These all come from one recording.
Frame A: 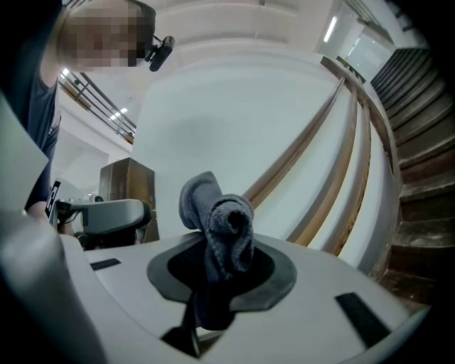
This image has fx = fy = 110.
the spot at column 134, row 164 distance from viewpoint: 11.3 in
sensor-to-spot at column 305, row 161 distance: 15.3 in
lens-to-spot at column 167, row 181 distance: 14.7 in
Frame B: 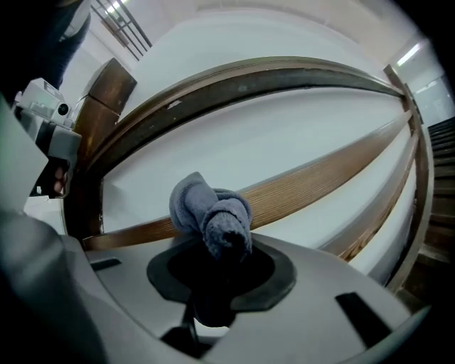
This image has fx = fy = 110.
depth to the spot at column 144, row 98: 9.0 in
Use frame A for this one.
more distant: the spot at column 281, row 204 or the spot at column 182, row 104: the spot at column 182, row 104
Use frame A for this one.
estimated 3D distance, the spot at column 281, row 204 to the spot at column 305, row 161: 8.4 in
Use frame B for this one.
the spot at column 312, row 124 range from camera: 7.5 in
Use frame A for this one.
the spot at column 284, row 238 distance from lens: 12.7 in
